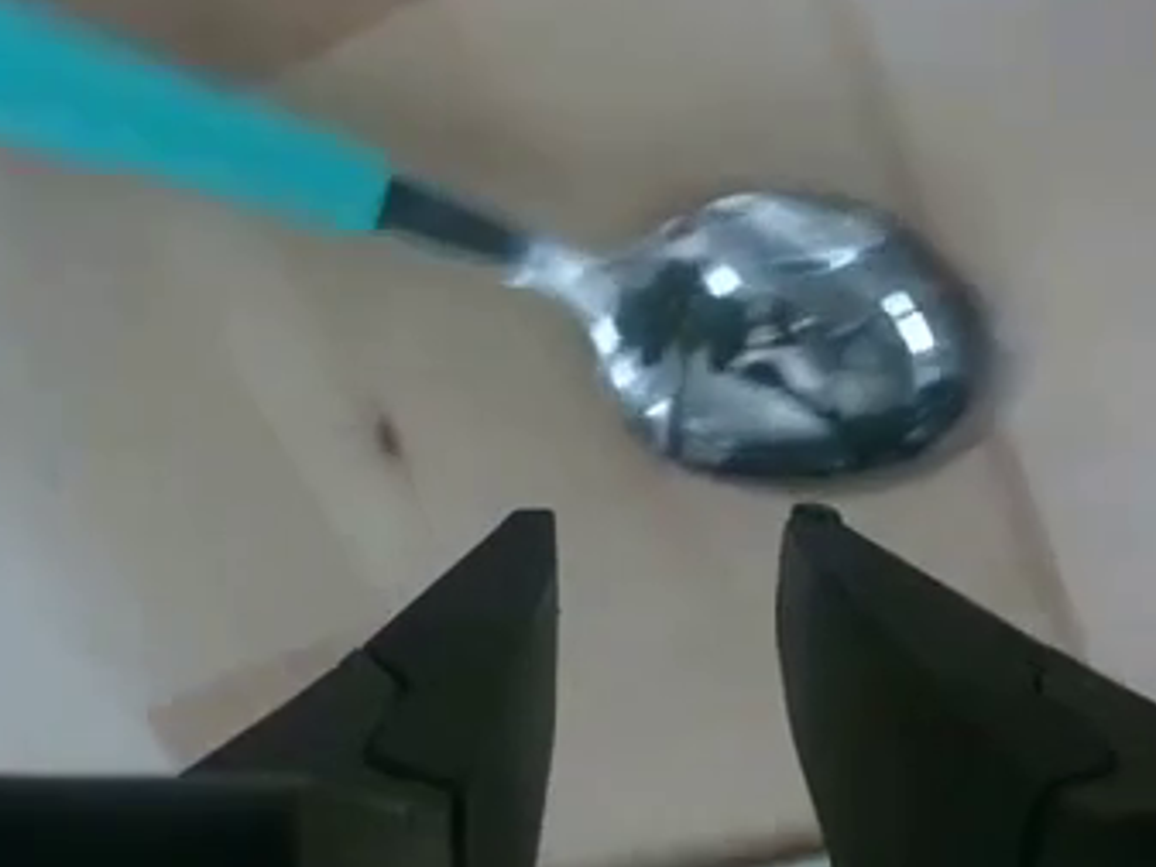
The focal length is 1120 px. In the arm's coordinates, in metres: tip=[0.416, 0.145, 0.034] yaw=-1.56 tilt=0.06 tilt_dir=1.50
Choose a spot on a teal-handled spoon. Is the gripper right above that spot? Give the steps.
Teal-handled spoon: pixel (794, 378)
Where the gripper would land: (659, 395)
Gap right in the image: about 0.017 m
Gap up in the image: about 0.003 m
Image right, in the arm's axes = (cos(yaw), sin(yaw)) = (cos(-1.56), sin(-1.56)) = (0.011, -1.000)
Image up, in the arm's axes = (-sin(yaw), cos(yaw)) = (1.000, 0.011)
Move = gap right * image right + gap up * image up = 0.017 * (0.011, -1.000) + 0.003 * (1.000, 0.011) = (0.003, -0.017) m
Goal = tip + move = (0.416, 0.145) + (0.003, -0.017) = (0.419, 0.128) m
Length of the move = sqrt(0.003^2 + (-0.017)^2) = 0.017 m
Lined up (within 0.02 m)? 0.017 < 0.02, so yes
